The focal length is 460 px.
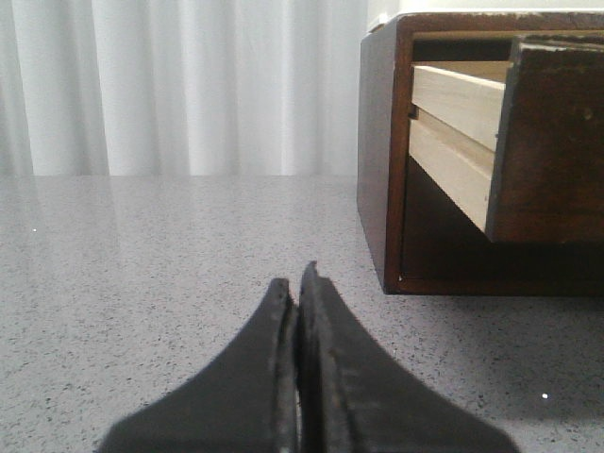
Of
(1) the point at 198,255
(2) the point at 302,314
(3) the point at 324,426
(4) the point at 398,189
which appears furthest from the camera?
(1) the point at 198,255

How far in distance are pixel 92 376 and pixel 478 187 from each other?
24.5 centimetres

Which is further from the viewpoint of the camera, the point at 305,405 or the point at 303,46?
the point at 303,46

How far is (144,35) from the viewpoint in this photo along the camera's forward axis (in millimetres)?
732

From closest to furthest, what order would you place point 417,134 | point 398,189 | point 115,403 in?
point 115,403, point 417,134, point 398,189

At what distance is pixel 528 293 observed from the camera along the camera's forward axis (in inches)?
14.52

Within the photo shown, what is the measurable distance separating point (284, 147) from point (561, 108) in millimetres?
638

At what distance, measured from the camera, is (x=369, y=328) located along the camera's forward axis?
0.327 meters

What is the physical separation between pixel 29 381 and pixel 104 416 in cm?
6.3

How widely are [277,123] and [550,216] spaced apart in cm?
62.6

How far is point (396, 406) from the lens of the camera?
6.4 cm

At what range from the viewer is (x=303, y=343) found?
10.9 centimetres

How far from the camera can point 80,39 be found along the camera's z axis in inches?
29.21

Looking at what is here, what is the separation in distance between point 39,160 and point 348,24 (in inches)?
22.45

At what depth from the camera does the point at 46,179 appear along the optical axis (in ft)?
2.587

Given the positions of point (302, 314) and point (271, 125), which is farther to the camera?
point (271, 125)

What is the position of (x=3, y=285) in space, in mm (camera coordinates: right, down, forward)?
(-256, 68, 399)

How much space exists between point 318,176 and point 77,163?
16.47 inches

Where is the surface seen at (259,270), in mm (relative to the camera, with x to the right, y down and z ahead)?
(-40, 59, 423)

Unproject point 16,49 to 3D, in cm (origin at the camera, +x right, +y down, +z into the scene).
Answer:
(-45.8, -24.9, 74.5)

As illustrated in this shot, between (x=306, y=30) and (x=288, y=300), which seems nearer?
(x=288, y=300)

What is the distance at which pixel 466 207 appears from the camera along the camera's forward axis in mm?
222

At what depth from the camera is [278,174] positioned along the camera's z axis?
80.6cm
